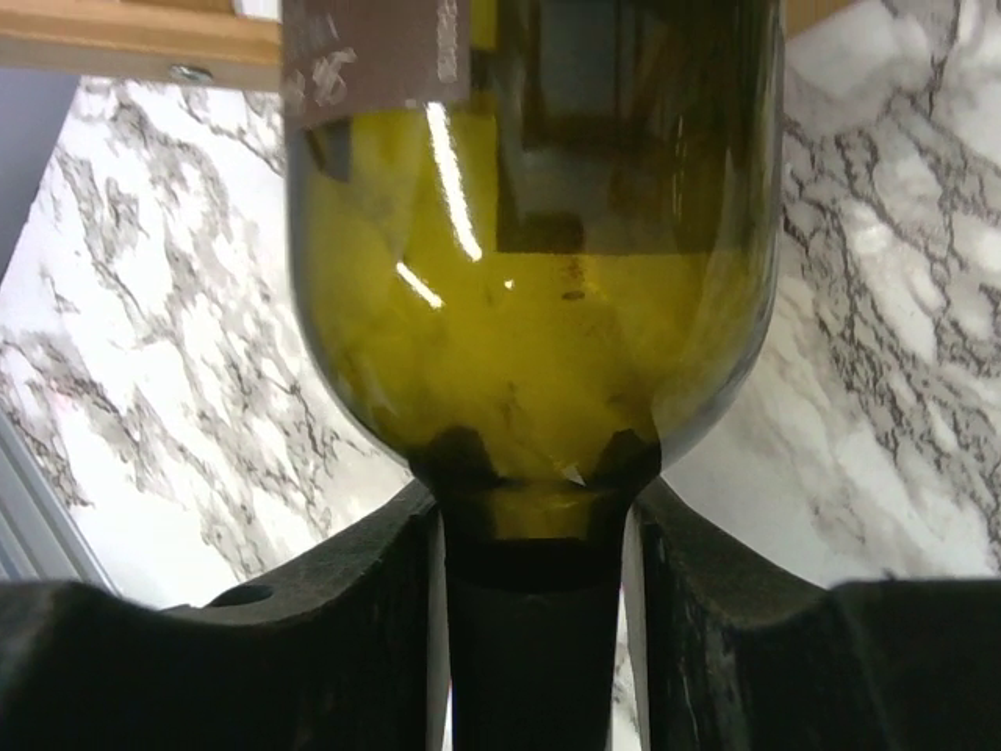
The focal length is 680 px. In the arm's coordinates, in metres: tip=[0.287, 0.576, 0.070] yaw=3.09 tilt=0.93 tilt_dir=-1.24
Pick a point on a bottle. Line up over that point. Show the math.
Bottle: pixel (535, 219)
Spot straight below the gripper: (628, 440)
Error right in the image ≈ 0.031 m (measured in the arm's xy plane; from this camera angle, the point appears left of the landing spot)
Error up in the image ≈ 0.041 m
Image right, in the arm's axes = (cos(yaw), sin(yaw)) = (cos(3.09), sin(3.09)) = (-0.999, 0.052)
Image up, in the arm's axes = (-sin(yaw), cos(yaw)) = (-0.052, -0.999)
Move = error right × image right + error up × image up = 0.031 × (-0.999, 0.052) + 0.041 × (-0.052, -0.999) = (-0.033, -0.039) m
Goal = tip + move = (0.287, 0.576) + (-0.033, -0.039) = (0.254, 0.537) m
Distance to move = √((-0.033)² + (-0.039)²) = 0.051 m
Lined up before the move (within 0.02 m)? 0.051 ≥ 0.02, so no
